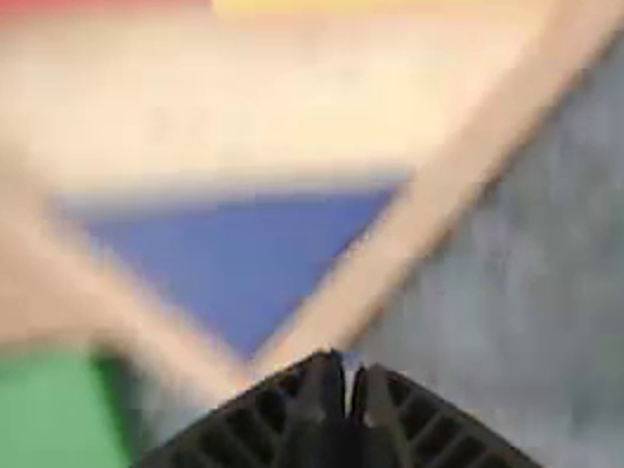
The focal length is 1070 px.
how far between the spot at pixel 190,343 and the spot at pixel 549,126
Use mm.
81

how far between the spot at pixel 509,119 and the spot at pixel 594,225
Use mm.
27

Let me know the depth of the spot at pixel 509,119. Use mm.
201

Could you check if the spot at pixel 251,462 is closer to the camera than 65 mm?
no

